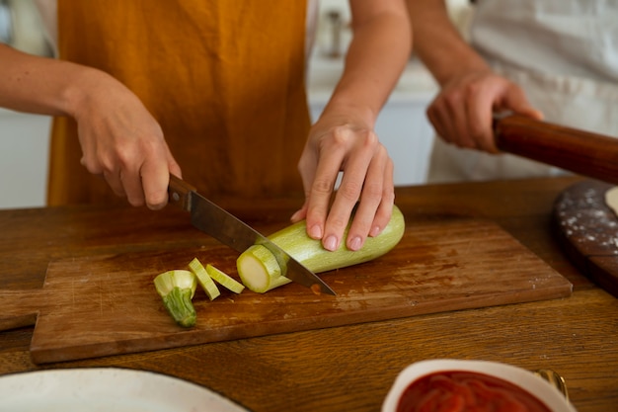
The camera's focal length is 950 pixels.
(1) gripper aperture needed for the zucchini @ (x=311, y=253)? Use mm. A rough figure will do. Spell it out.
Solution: Forty-nine millimetres
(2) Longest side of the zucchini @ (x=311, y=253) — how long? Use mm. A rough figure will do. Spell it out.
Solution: One hundred sixty-four millimetres
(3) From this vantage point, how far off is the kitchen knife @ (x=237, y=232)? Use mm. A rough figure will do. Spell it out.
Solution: Nine hundred twenty-two millimetres
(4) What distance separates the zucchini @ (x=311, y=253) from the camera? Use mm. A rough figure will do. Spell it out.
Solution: Nine hundred twenty-two millimetres
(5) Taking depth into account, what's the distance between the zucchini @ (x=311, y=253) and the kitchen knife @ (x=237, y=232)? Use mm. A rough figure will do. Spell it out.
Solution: Seventy-five millimetres
